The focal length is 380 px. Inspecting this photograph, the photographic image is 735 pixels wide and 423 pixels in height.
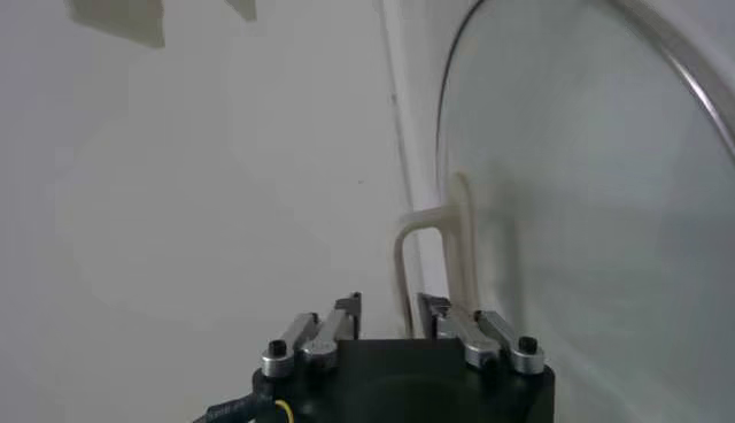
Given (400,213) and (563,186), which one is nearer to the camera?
(563,186)

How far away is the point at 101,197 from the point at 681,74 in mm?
614

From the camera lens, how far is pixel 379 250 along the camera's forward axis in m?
0.551

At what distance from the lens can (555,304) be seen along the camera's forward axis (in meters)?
0.184

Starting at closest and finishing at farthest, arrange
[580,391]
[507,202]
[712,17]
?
[712,17], [580,391], [507,202]

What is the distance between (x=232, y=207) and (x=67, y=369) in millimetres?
342

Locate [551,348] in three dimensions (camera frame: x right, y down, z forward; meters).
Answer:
(0.094, 0.069, 0.195)

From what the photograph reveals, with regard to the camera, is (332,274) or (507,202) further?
(332,274)

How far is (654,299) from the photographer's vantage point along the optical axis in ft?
0.394

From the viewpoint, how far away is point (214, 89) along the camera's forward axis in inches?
19.93

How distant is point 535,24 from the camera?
0.505 ft

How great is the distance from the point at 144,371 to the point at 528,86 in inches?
24.85

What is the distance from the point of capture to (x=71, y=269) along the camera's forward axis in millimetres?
525

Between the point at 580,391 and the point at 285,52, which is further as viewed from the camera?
the point at 285,52

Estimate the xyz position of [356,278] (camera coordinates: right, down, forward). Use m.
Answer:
(-0.021, 0.093, 0.555)

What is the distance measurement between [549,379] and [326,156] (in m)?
0.430

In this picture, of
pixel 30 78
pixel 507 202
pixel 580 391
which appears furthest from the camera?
pixel 30 78

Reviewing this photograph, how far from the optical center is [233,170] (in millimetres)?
523

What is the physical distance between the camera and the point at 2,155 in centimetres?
49.5

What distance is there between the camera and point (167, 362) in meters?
0.554

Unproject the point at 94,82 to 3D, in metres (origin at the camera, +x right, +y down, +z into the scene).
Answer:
(-0.365, -0.175, 0.492)

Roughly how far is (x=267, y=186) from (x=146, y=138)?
6.81 inches

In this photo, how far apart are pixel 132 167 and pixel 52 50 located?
0.565 ft
